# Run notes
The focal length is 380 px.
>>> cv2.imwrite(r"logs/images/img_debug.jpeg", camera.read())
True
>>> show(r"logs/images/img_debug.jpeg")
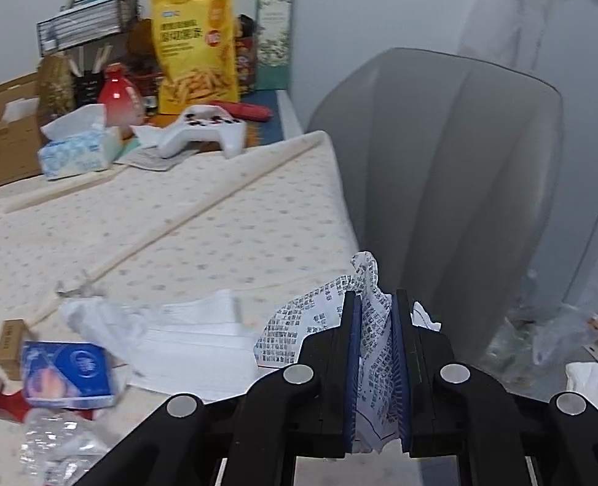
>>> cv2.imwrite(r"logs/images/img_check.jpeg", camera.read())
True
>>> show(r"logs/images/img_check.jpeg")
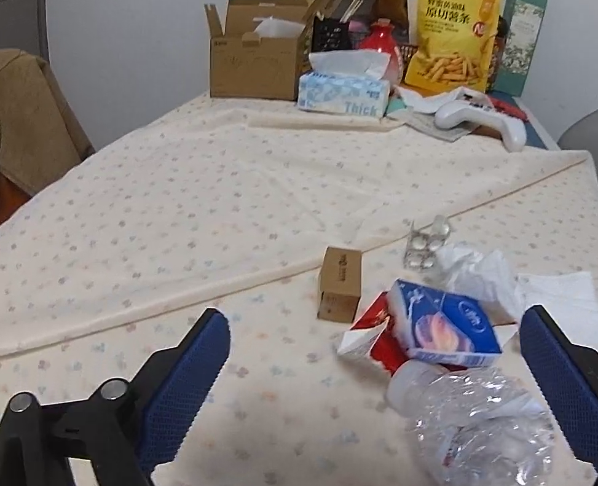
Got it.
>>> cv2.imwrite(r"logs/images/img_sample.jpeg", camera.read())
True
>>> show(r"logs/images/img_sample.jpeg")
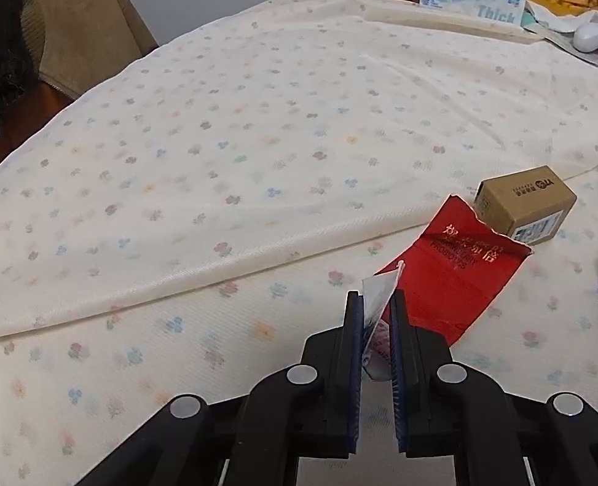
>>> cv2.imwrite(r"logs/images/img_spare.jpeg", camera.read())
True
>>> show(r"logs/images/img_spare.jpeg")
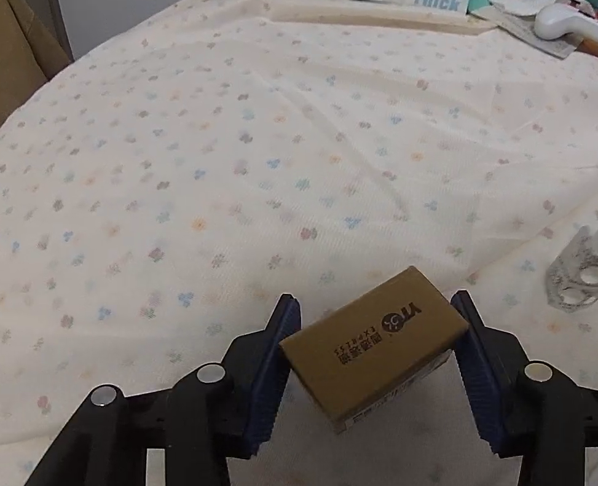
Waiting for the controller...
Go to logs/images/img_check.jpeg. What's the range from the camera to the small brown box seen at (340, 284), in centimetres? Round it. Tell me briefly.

About 25 centimeters.

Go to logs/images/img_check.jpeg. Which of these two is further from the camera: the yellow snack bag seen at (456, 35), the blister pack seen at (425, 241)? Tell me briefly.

The yellow snack bag is deeper.

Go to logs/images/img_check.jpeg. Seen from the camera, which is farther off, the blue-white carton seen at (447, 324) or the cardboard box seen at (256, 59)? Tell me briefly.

Looks like the cardboard box.

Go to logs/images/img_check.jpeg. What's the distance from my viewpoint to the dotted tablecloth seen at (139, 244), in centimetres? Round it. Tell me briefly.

Estimated at 32 centimeters.

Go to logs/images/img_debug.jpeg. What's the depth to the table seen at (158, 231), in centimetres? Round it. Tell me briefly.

I'd estimate 41 centimeters.

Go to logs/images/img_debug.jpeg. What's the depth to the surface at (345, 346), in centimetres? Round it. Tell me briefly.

I'd say 9 centimeters.

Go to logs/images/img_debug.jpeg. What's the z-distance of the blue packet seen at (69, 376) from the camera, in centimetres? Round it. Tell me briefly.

Approximately 23 centimeters.

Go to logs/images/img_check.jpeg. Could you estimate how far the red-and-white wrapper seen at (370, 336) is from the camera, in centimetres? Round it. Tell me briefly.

Approximately 23 centimeters.

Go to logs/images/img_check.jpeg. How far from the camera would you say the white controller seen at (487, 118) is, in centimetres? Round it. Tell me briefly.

Maybe 53 centimeters.

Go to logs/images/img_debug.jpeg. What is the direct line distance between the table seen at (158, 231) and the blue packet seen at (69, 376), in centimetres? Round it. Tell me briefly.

Looks like 21 centimeters.

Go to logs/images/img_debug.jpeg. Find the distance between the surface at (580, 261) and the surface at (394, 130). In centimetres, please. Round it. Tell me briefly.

Approximately 71 centimeters.

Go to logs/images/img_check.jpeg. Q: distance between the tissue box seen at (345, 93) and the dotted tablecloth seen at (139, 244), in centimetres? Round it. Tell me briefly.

roughly 38 centimeters

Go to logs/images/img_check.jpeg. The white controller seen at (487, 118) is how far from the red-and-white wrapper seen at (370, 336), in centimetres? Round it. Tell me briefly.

I get 47 centimeters.

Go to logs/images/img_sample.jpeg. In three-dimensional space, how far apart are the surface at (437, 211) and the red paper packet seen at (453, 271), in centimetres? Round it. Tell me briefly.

They're about 4 centimeters apart.

